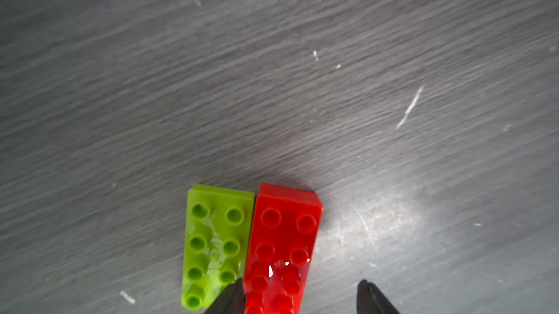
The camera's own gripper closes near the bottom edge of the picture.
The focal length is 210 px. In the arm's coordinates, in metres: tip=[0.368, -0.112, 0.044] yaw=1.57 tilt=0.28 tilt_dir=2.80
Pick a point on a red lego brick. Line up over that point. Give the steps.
Red lego brick: at (283, 250)
Going straight down, the gripper lands at: (295, 286)
Gap right in the image ~ -0.006 m
Gap up in the image ~ 0.018 m
Image right, in the arm's axes = (cos(yaw), sin(yaw)) = (cos(1.57), sin(1.57)) = (0.001, 1.000)
Image up, in the arm's axes = (-sin(yaw), cos(yaw)) = (-1.000, 0.001)
Move = gap right * image right + gap up * image up = -0.006 * (0.001, 1.000) + 0.018 * (-1.000, 0.001) = (-0.018, -0.006) m
New position = tip + move = (0.368, -0.112) + (-0.018, -0.006) = (0.350, -0.118) m
Distance to move = sqrt((-0.018)**2 + (-0.006)**2) = 0.019 m
Already lined up (within 0.02 m)? 0.019 < 0.02, so yes
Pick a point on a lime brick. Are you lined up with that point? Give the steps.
Lime brick: at (215, 244)
Going straight down, the gripper lands at: (295, 286)
Gap right in the image ~ -0.039 m
Gap up in the image ~ 0.018 m
Image right, in the arm's axes = (cos(yaw), sin(yaw)) = (cos(1.57), sin(1.57)) = (0.001, 1.000)
Image up, in the arm's axes = (-sin(yaw), cos(yaw)) = (-1.000, 0.001)
Move = gap right * image right + gap up * image up = -0.039 * (0.001, 1.000) + 0.018 * (-1.000, 0.001) = (-0.018, -0.039) m
New position = tip + move = (0.368, -0.112) + (-0.018, -0.039) = (0.350, -0.151) m
Distance to move = sqrt((-0.018)**2 + (-0.039)**2) = 0.043 m
Lined up (within 0.02 m)? 0.043 >= 0.02, so no
